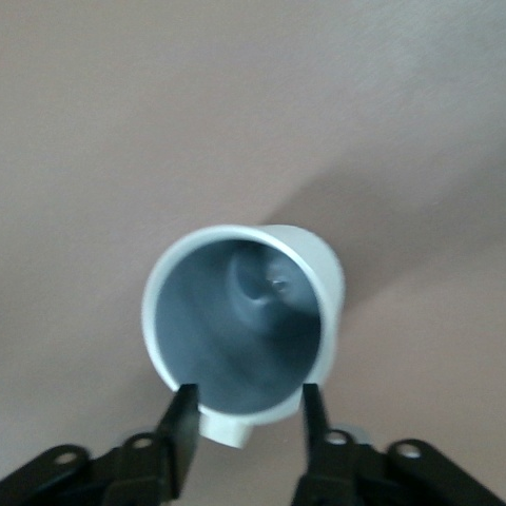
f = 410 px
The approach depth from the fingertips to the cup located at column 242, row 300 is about 3 in.
